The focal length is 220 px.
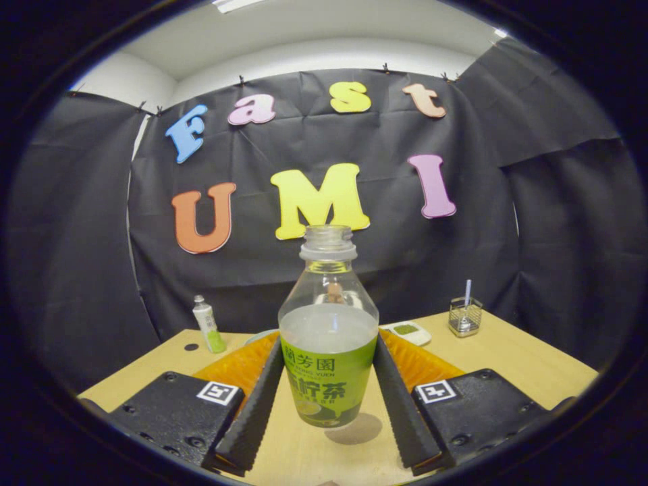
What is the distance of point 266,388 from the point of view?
0.258 feet

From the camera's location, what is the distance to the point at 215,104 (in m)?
0.795

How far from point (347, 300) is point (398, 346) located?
0.158 feet

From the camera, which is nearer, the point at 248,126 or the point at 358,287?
the point at 358,287

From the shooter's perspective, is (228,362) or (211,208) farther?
(211,208)

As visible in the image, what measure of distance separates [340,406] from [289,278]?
2.184 ft

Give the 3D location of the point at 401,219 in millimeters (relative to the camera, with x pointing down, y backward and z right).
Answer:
(-101, -753, 283)

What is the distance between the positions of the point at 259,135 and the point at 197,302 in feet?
2.546

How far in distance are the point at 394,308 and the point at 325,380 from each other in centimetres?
72.0

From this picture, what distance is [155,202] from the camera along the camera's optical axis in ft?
2.426

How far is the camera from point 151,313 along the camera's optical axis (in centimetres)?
71.0

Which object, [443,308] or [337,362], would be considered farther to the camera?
[443,308]

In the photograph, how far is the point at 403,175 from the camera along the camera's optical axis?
76.7 centimetres

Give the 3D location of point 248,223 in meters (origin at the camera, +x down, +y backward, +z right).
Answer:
(-0.083, -0.780, -0.282)

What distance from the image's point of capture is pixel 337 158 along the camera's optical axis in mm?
791

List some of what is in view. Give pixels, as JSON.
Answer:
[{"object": "table", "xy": [520, 364]}]

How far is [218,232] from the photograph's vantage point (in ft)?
2.541

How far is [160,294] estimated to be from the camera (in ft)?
2.435
